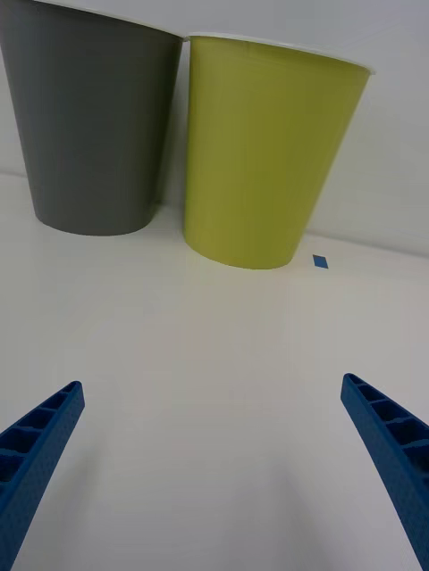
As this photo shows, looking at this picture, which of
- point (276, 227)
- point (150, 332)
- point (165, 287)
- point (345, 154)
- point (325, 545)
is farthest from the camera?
point (345, 154)

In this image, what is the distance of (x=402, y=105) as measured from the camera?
473mm

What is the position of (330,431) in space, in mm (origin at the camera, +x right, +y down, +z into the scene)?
(81, 101, 243)

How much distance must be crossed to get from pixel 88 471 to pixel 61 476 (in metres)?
0.014

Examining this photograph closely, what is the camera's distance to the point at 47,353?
0.852 feet

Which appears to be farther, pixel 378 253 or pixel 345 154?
pixel 378 253

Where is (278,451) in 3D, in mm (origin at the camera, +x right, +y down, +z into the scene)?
(42, 105, 223)

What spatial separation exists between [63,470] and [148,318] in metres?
0.149

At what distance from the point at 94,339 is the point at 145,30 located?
0.298 meters

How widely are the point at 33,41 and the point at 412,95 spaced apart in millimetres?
458

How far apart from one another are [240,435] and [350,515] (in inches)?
2.94

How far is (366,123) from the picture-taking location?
48.8 centimetres

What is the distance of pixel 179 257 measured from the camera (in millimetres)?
429

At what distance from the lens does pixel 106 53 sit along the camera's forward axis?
1.091ft

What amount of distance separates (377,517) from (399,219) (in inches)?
18.96

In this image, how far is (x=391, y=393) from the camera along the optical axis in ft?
0.939

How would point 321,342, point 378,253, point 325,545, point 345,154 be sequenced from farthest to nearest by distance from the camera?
point 378,253, point 345,154, point 321,342, point 325,545

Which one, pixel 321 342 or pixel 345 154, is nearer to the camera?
pixel 321 342

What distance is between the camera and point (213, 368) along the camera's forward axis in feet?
0.907

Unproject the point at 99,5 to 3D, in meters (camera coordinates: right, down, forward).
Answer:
(-0.147, -0.364, 0.450)

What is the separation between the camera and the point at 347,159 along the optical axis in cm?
51.7

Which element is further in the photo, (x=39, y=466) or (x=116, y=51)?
(x=116, y=51)

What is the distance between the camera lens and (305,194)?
396 mm
